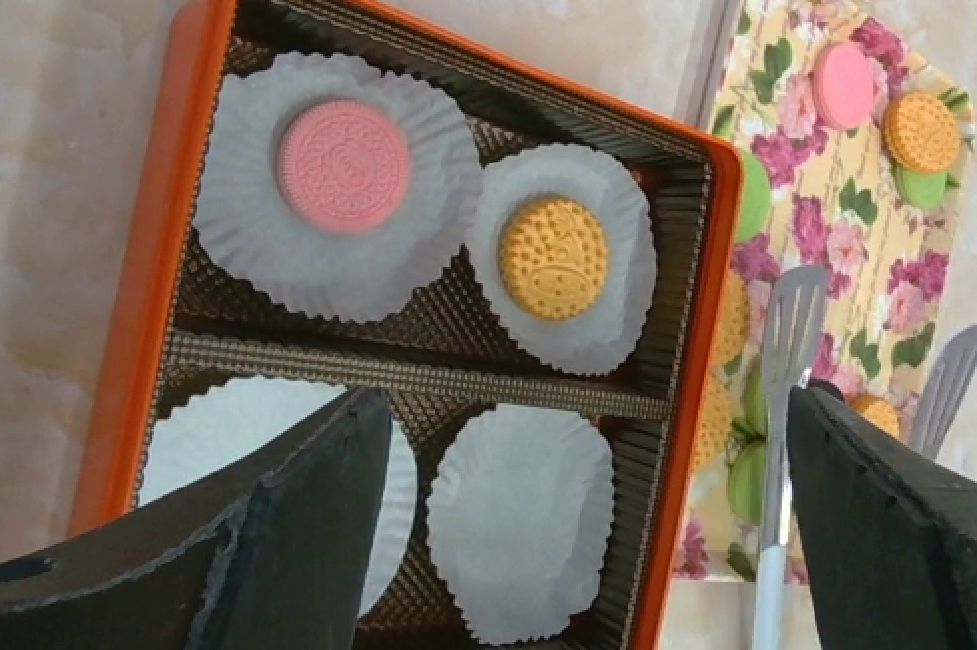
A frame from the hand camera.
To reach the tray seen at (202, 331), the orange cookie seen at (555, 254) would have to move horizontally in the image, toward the left.
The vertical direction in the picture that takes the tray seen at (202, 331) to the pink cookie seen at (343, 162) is up.
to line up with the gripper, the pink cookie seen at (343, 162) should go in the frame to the right.
